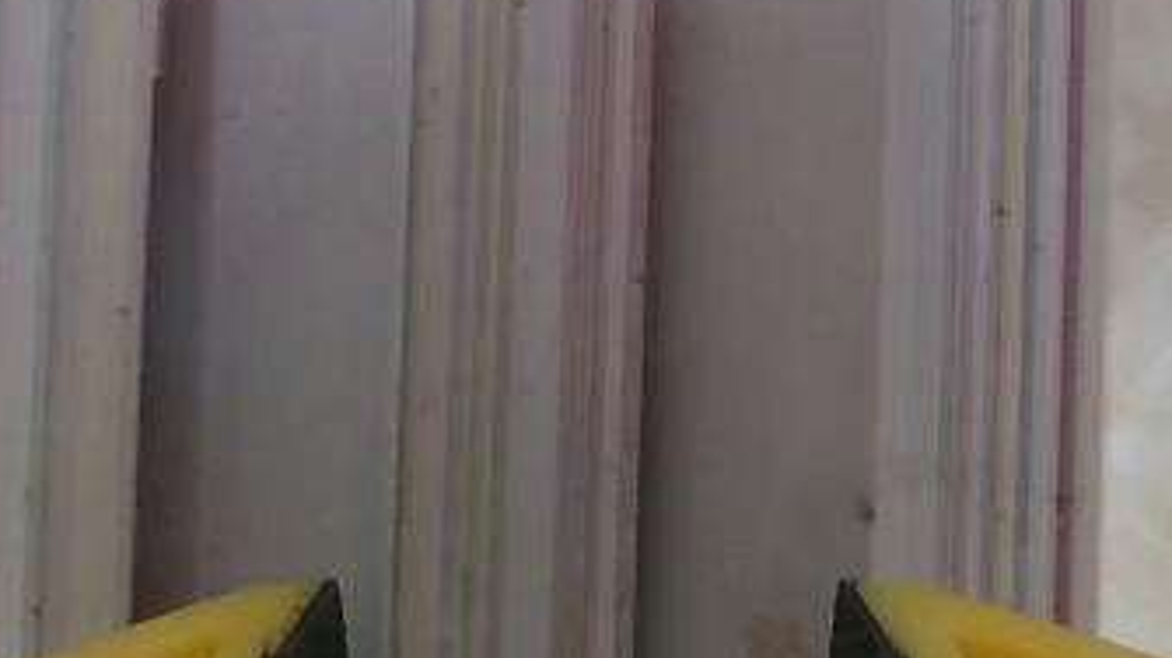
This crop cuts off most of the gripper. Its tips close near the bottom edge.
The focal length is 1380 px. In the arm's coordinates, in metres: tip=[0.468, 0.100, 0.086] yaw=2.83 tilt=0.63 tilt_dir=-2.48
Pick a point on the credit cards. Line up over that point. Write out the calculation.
Credit cards: pixel (519, 292)
Where the gripper would land: (554, 621)
Offset right in the image: about -0.003 m
Offset up in the image: about 0.024 m
Image right, in the arm's axes = (cos(yaw), sin(yaw)) = (cos(2.83), sin(2.83)) = (-0.952, 0.307)
Image up, in the arm's axes = (-sin(yaw), cos(yaw)) = (-0.307, -0.952)
Move = offset right * image right + offset up * image up = -0.003 * (-0.952, 0.307) + 0.024 * (-0.307, -0.952) = (-0.005, -0.024) m
Target = tip + move = (0.468, 0.100) + (-0.005, -0.024) = (0.463, 0.076) m
Distance to move = sqrt((-0.005)^2 + (-0.024)^2) = 0.025 m
Lined up already (within 0.02 m)? 0.025 >= 0.02, so no
